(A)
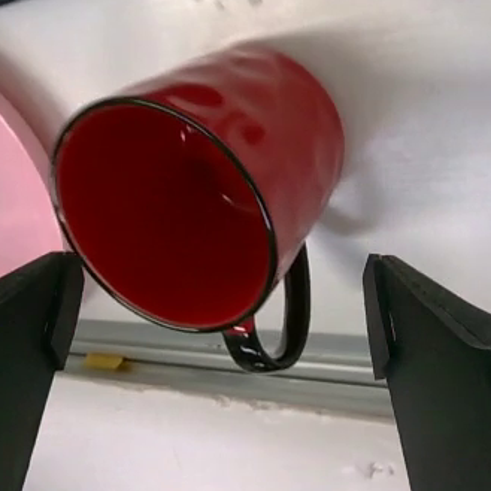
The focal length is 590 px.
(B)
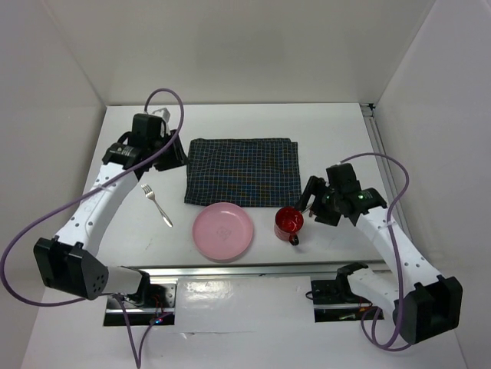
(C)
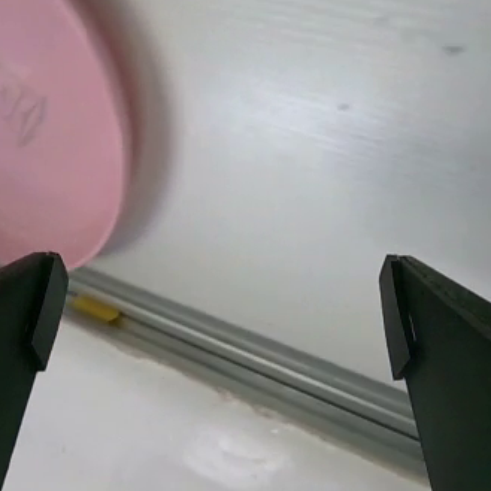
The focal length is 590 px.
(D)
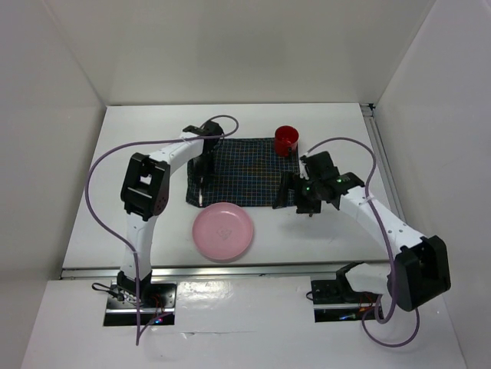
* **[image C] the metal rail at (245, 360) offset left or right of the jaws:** Right 0.7 cm
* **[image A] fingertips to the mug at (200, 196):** 12.2 cm
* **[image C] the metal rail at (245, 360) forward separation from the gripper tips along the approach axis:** 5.8 cm
